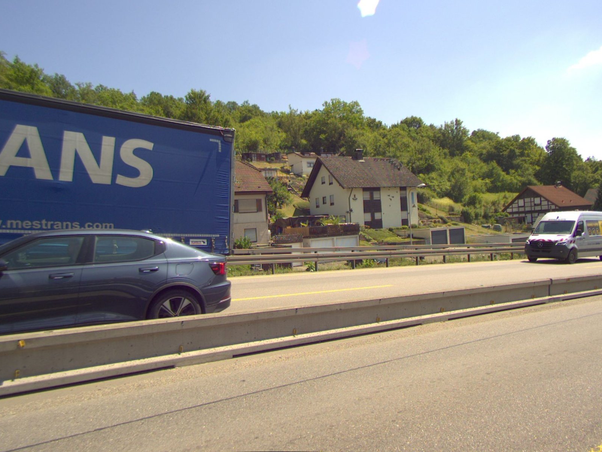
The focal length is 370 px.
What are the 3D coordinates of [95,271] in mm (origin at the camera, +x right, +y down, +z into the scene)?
(-2504, 528, 4373)

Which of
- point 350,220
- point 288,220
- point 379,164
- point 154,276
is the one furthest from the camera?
point 379,164

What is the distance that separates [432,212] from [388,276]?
160 ft

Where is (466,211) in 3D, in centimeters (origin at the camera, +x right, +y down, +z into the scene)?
(2862, -234, 6586)

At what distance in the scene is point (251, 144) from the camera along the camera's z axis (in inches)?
355

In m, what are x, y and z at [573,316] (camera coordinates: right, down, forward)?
(4.74, 1.51, 6.70)

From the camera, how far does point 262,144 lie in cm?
919

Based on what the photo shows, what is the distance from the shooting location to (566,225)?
68.8 ft

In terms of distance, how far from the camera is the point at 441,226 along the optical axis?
45.2m

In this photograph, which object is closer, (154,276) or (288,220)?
(154,276)

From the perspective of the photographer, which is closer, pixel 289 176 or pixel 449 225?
pixel 449 225

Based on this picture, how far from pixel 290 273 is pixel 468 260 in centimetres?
1054

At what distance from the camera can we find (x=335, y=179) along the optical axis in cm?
4888

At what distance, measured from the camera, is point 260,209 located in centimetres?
923

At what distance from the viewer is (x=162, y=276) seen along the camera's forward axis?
4757 millimetres

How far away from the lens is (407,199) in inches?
2127

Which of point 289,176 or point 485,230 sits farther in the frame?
point 289,176

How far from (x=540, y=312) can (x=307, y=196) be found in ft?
171

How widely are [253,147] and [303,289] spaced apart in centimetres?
358

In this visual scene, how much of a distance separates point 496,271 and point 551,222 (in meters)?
10.5

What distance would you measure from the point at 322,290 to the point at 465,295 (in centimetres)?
333

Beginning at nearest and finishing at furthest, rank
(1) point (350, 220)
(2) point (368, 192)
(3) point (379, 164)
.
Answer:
(1) point (350, 220) < (2) point (368, 192) < (3) point (379, 164)

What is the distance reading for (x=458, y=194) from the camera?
81.7 m
